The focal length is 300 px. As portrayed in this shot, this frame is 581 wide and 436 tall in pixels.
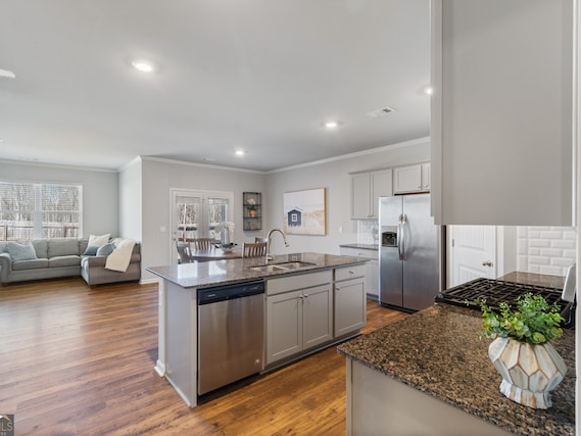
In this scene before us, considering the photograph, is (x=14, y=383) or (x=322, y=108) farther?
(x=322, y=108)

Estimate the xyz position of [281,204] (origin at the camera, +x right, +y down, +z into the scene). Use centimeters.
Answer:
(-25, -33, 744)

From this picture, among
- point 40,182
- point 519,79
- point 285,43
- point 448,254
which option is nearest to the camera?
point 519,79

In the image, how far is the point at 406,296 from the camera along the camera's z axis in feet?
14.3

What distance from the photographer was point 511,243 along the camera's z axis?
116 inches

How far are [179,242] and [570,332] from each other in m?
5.90

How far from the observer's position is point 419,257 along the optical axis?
4255 millimetres

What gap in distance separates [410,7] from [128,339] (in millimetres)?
3948

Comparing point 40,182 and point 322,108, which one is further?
point 40,182

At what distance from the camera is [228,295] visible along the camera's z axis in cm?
232

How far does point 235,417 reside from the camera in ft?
6.74

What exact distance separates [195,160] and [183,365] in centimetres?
491

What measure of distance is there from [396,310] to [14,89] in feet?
17.3

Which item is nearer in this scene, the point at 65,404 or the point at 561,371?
the point at 561,371

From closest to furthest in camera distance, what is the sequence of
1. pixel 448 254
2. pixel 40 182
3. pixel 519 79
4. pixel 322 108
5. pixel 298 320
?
pixel 519 79
pixel 298 320
pixel 322 108
pixel 448 254
pixel 40 182

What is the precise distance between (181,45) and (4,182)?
22.5ft

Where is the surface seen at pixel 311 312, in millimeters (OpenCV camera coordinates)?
(206, 939, 2958)

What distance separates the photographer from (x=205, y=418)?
80.1 inches

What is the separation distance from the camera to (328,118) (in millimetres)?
3761

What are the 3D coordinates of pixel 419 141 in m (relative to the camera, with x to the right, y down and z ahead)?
(2.00, -1.20, 4.77)

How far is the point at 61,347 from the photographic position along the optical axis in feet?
9.98

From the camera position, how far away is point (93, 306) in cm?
443

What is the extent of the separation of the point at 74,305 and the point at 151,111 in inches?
131
